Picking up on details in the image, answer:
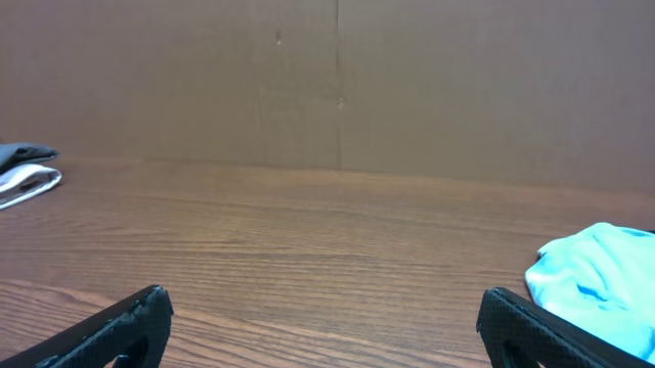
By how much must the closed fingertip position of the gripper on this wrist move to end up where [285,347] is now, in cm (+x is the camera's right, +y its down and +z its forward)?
(-3.5, 11.1, 19.9)

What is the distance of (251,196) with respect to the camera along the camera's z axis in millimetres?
552

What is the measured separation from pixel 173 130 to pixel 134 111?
88 millimetres

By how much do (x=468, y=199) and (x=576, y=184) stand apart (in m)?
0.20

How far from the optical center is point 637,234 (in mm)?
403

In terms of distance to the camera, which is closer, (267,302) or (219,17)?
(267,302)

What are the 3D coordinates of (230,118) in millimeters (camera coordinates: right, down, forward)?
(-179, -124, 634)

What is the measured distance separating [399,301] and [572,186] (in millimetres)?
418

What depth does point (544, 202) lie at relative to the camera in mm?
507

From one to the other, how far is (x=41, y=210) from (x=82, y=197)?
0.185 ft

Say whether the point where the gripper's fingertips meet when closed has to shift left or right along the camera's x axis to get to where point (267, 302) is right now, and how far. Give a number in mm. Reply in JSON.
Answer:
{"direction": "left", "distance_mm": 59}

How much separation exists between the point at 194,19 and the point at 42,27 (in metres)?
0.32

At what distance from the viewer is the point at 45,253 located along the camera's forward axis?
0.42 m

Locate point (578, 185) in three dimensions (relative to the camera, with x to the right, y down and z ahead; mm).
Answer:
(429, 5, 555)

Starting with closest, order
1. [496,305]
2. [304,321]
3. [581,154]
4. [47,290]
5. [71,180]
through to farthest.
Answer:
[496,305] < [304,321] < [47,290] < [581,154] < [71,180]

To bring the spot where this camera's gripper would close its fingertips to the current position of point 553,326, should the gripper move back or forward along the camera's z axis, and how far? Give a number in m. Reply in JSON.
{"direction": "back", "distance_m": 0.027}

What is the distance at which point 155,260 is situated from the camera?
40.7 centimetres

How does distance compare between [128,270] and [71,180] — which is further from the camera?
[71,180]

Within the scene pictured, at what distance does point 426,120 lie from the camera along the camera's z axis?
561mm

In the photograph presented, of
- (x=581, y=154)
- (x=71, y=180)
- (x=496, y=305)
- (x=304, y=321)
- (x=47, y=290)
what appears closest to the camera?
(x=496, y=305)

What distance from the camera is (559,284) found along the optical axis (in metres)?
0.32

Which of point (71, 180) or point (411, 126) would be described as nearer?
point (411, 126)

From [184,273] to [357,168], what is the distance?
1.168 ft

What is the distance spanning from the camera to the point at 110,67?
2.094 feet

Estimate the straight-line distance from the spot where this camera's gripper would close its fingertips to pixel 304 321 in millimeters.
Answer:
246

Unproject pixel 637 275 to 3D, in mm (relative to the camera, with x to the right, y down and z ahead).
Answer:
(322, 96, 339)

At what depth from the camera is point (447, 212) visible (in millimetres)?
493
